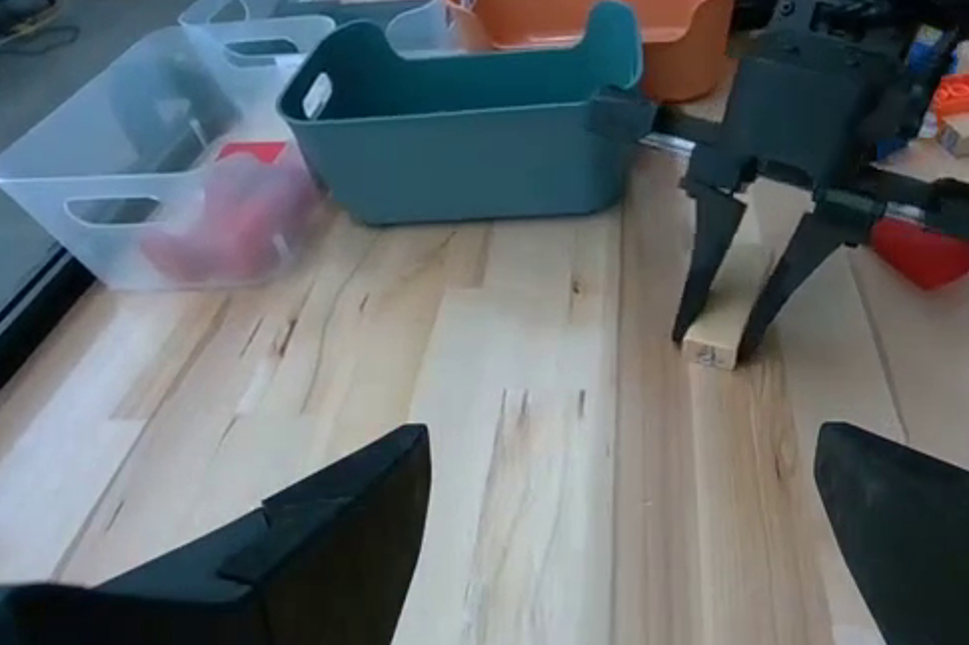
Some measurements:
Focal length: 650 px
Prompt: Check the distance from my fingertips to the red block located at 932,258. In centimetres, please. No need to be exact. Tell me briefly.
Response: 28 centimeters.

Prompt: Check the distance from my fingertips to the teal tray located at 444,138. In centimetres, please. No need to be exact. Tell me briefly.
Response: 27 centimeters.

